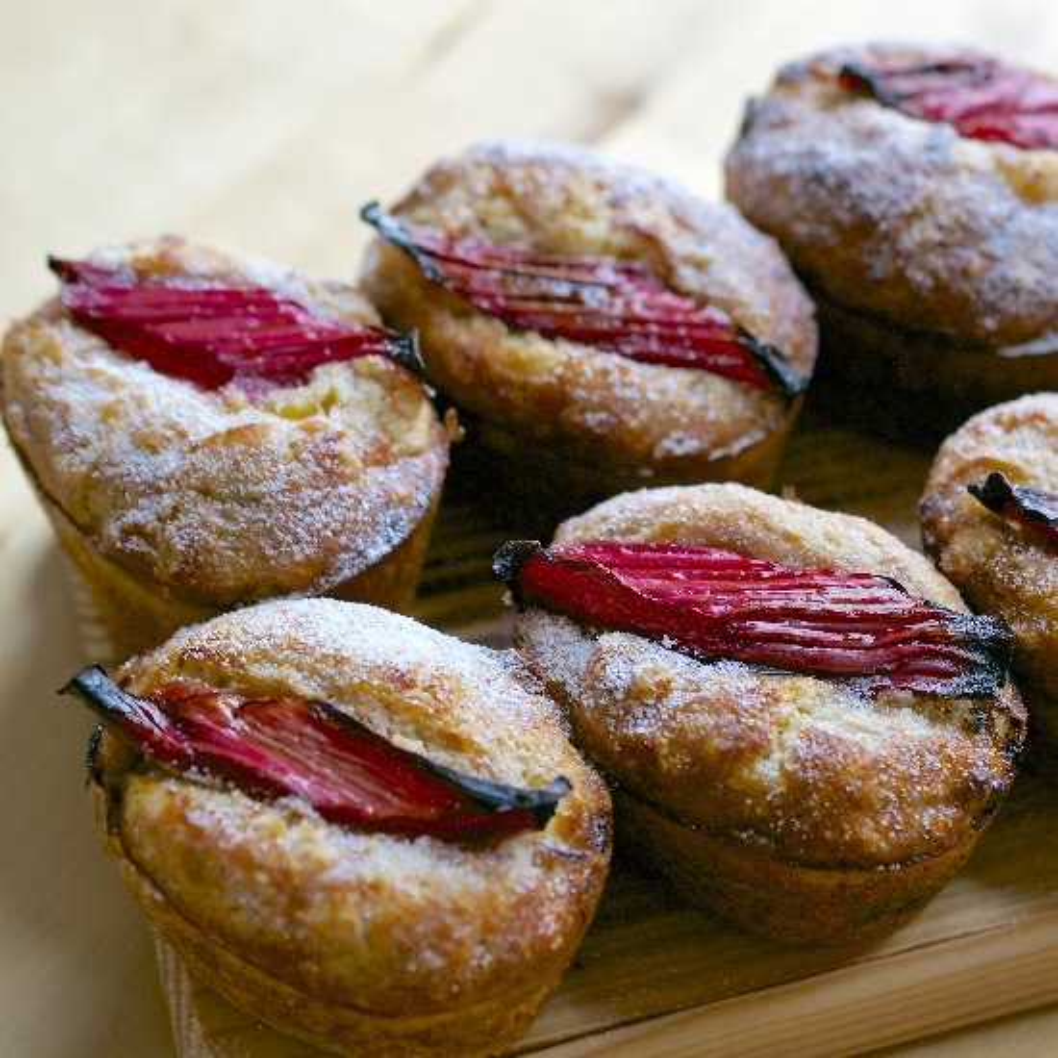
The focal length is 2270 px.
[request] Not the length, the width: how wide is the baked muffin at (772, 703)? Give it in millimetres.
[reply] 73
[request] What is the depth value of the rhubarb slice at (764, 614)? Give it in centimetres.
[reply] 32.2
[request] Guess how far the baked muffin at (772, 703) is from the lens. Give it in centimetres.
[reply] 31.5
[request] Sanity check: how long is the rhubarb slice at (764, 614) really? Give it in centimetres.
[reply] 7.4
